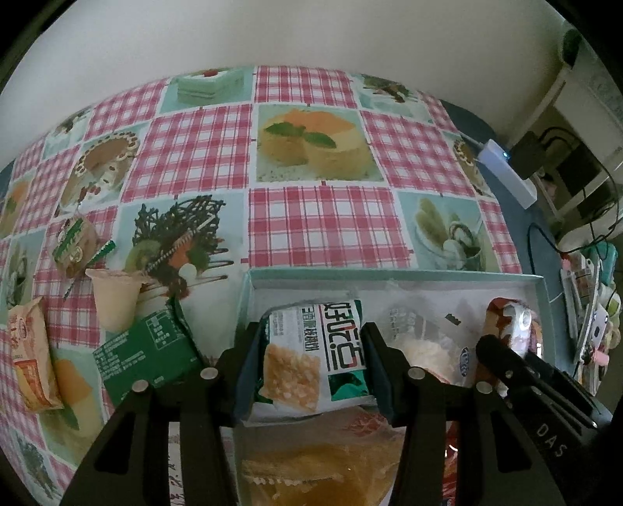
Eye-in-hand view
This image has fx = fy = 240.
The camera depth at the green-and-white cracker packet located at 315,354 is 0.106 m.
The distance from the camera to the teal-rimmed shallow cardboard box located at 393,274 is 0.146 m.
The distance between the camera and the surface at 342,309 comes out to 0.120 m.
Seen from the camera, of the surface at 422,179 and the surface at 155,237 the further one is the surface at 422,179.
